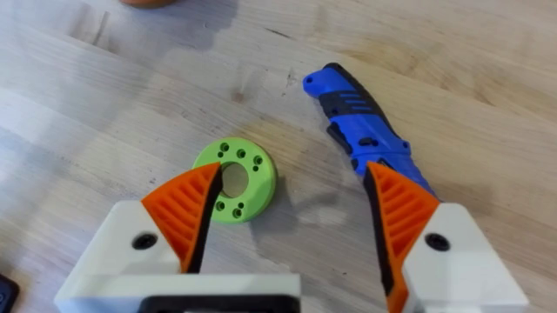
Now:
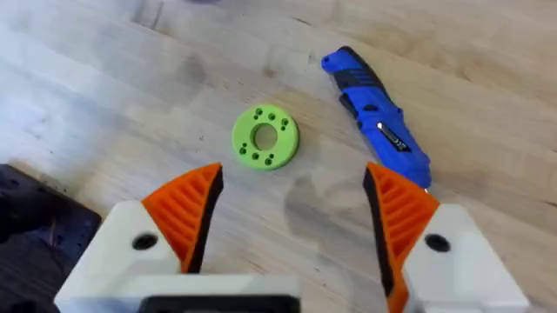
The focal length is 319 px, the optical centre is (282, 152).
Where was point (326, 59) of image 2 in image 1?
[309, 79]
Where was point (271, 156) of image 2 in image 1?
[241, 205]
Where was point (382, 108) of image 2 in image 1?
[383, 141]
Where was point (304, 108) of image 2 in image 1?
[282, 141]
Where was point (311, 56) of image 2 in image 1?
[290, 76]
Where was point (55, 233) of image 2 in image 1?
out of view
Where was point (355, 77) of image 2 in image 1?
[346, 102]
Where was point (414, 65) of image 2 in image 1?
[420, 86]
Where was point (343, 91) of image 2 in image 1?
[331, 120]
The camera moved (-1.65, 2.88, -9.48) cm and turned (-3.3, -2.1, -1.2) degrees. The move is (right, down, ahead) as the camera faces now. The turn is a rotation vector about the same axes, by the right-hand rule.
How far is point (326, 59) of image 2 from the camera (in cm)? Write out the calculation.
Same point in image 1: (309, 79)
Lens distortion: small
With the camera's turn undone = (309, 79) rotated by (3.3, 2.1, 1.2) degrees = (323, 60)
Parallax in x = 323 - 326 = -3 px, too small to triangulate
Estimated depth ~ 40.8 cm
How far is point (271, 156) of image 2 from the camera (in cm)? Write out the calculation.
Same point in image 1: (241, 205)
Lens distortion: small
With the camera's turn undone = (241, 205) rotated by (3.3, 2.1, 1.2) degrees = (252, 185)
Parallax in y = 185 - 156 = 29 px
Pixels from centre = 185 - 152 = 33 px
Depth = (focal length * move down - pixels from centre * move ahead) / parallax = (319 * 2.88 - 33 * (-9.48)) / 29 = (918.72 - (-312.84)) / 29 = 1231.56 / 29 = 42.5 cm
